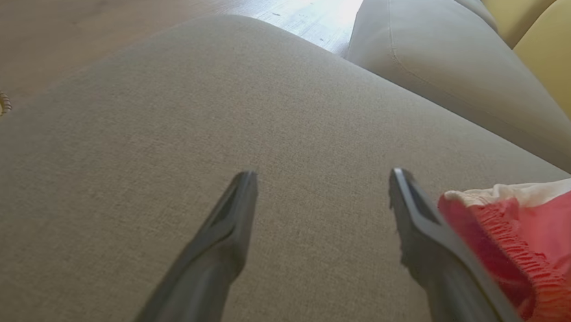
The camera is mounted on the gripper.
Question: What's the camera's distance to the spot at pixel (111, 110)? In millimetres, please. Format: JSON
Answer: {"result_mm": 249}

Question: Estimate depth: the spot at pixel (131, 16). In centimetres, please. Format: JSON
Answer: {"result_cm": 99.0}

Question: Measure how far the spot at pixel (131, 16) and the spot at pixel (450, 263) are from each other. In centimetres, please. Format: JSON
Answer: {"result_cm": 113.2}

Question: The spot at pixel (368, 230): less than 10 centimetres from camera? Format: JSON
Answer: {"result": false}

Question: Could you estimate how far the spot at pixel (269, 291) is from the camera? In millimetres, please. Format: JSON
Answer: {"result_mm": 185}

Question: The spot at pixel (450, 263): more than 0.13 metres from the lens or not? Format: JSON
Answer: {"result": false}

